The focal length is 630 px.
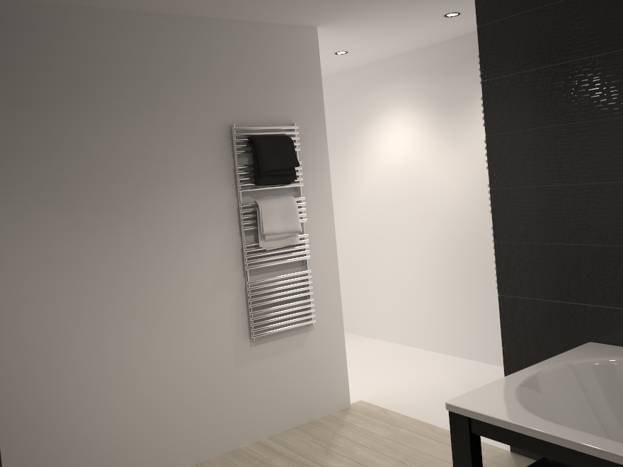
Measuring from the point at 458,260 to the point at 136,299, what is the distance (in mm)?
2708

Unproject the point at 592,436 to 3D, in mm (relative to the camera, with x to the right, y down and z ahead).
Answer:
(856, 618, 1956)

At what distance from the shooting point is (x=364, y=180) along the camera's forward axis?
581cm

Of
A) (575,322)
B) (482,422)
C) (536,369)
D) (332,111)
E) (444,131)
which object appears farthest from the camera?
(332,111)

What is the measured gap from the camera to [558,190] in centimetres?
297

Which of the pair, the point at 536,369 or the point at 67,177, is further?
the point at 67,177

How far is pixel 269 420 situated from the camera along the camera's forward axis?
12.7 ft

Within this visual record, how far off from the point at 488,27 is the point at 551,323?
1.50 m

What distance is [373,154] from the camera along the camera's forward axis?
18.6 ft

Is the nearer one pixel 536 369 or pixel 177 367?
pixel 536 369

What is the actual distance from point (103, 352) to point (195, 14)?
1.92m

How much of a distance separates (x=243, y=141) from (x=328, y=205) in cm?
76

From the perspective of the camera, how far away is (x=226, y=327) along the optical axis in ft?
12.1

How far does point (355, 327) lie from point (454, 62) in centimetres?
270

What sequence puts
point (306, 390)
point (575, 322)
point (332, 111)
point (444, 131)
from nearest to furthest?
point (575, 322) → point (306, 390) → point (444, 131) → point (332, 111)

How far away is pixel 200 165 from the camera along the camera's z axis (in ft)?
11.7

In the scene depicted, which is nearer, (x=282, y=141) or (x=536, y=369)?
(x=536, y=369)

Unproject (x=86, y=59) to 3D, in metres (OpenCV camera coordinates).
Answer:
(-1.16, -0.90, 3.16)

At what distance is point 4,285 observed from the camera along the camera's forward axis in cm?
296

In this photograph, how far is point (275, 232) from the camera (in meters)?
3.76

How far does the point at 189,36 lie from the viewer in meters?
3.51

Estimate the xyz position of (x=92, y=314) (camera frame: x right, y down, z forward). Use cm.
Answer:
(-112, 41, 321)

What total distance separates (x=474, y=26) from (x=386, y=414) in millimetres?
2762
